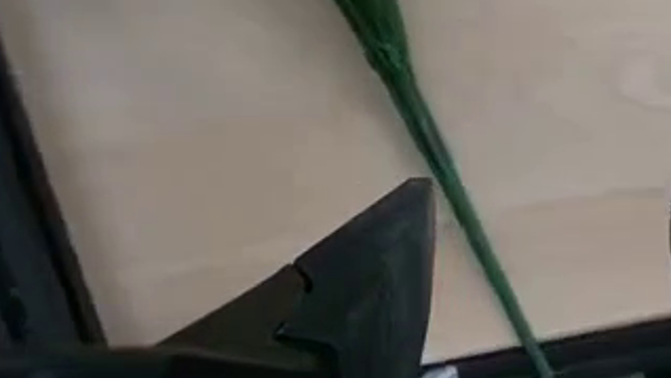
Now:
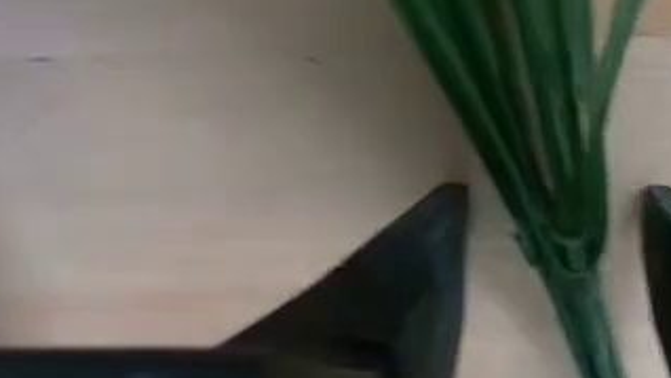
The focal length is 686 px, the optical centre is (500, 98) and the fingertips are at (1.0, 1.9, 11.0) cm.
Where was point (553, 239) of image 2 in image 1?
[378, 45]
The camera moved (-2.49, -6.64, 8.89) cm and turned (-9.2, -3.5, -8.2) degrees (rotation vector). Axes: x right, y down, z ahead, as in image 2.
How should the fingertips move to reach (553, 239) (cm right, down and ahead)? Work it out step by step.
Same point in image 1: (378, 45)
Lens distortion: small
With the camera's turn undone = (378, 45) rotated by (9.2, 3.5, 8.2) degrees = (435, -81)
Disparity in y = -81 - 239 = -320 px
Pixels from centre = -81 - 98 = -179 px
Depth = (focal length × move down - pixels from centre × move ahead) / disparity = (686 × (-6.64) - (-179) × 8.89) / (-320) = (-4555.04 - (-1591.31)) / (-320) = -2963.73 / (-320) = 9.3 cm
Right of the camera = (x - centre x) × depth / focal length = (553 - 500) × 9.3 / 686 = 0.7 cm
Down from the camera = (y - centre y) × depth / focal length = (239 - 98) × 9.3 / 686 = 1.9 cm
From the fingertips = (right, down, depth) - fingertips = (0.7, 1.9, 9.3) - (1.0, 1.9, 11.0) = (-0.3, 0.0, -1.7) cm
Between the fingers? yes
